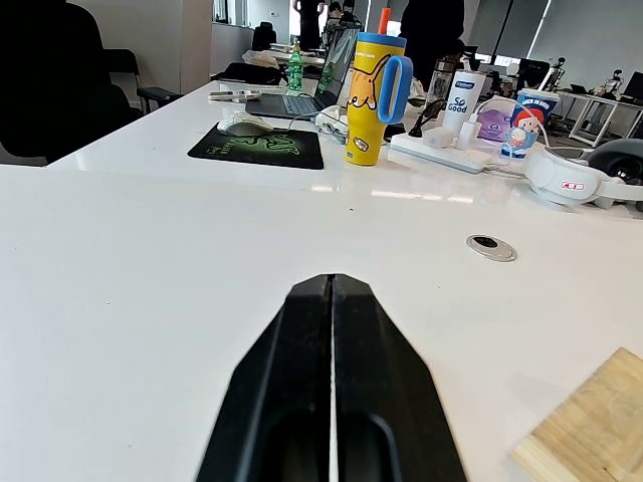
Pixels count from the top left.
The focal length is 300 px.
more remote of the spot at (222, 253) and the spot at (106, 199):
the spot at (106, 199)
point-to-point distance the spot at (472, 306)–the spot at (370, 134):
41 centimetres
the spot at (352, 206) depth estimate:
43 centimetres
